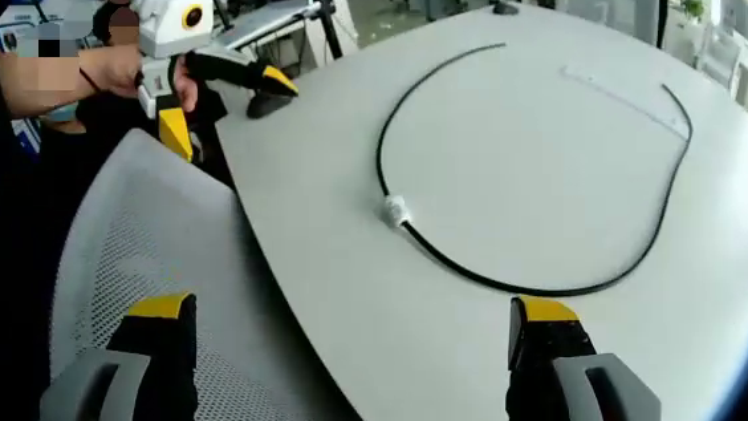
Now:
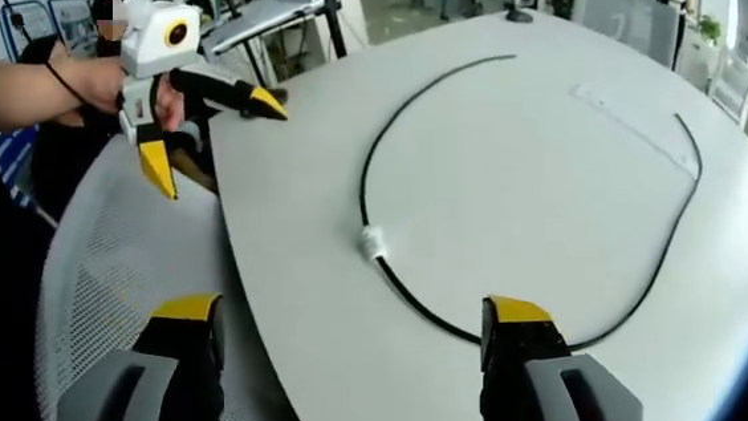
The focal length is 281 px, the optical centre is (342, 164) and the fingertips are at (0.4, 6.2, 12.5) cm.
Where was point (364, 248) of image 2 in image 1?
[389, 215]
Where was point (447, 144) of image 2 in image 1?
[452, 122]
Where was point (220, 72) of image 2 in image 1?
[234, 54]
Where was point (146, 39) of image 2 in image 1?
[164, 22]
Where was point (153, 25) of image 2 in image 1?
[170, 10]
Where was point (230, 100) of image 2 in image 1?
[243, 80]
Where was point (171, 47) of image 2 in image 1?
[188, 29]
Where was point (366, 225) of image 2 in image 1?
[387, 195]
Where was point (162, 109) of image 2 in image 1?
[178, 91]
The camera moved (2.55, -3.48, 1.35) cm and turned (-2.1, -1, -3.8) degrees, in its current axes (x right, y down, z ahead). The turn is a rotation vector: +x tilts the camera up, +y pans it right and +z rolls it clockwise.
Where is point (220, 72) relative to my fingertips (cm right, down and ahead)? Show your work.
Same point in image 1: (234, 54)
Lens distortion: too large to triangulate
Depth ≈ 27.3 cm
Right of the camera ≈ -13.2 cm
Down from the camera ≈ -10.0 cm
Offset = (right, down, depth) − fingertips = (-13.2, -10.0, 27.3) − (0.4, 6.2, 12.5) = (-13.6, -16.2, 14.8) cm
Is that point where the fingertips would close? no
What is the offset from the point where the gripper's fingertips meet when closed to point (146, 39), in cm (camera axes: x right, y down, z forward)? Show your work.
Same point in image 1: (164, 22)
Lens distortion: too large to triangulate
Depth ≈ 17.6 cm
Right of the camera ≈ -16.5 cm
Down from the camera ≈ -10.5 cm
Offset = (right, down, depth) − fingertips = (-16.5, -10.5, 17.6) − (0.4, 6.2, 12.5) = (-16.9, -16.7, 5.1) cm
Is that point where the fingertips would close? no
